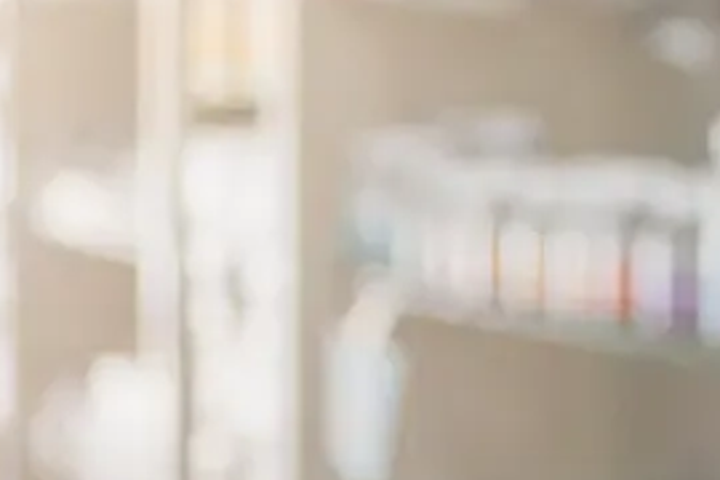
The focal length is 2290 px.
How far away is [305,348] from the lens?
2.18 meters

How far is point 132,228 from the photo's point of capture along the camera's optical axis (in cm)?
313

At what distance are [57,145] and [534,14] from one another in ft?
5.99

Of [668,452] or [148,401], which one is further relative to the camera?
[148,401]

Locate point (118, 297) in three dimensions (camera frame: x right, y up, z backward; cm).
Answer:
(-41, -10, -395)

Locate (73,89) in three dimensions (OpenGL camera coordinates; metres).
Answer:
(-0.49, 0.26, -3.89)

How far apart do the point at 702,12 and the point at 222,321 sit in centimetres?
82

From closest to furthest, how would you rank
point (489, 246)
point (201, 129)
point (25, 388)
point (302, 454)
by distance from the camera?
point (489, 246), point (302, 454), point (201, 129), point (25, 388)

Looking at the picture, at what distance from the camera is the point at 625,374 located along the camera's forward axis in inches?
87.4

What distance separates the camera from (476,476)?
219 centimetres

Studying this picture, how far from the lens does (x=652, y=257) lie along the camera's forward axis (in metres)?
1.54

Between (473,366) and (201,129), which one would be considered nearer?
(473,366)

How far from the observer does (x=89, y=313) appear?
3.92m

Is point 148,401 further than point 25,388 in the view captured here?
No

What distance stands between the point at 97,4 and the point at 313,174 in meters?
1.81

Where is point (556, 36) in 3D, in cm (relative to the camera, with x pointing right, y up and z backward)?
(19, 20, -221)

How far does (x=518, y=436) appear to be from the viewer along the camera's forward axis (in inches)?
87.0

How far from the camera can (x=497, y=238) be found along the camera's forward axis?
1.81 m

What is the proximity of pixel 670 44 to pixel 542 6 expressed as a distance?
13 cm

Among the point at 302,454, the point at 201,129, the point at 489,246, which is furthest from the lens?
the point at 201,129

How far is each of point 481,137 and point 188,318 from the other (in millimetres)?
814

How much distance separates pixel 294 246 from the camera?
7.15ft

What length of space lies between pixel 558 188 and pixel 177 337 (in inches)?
42.2
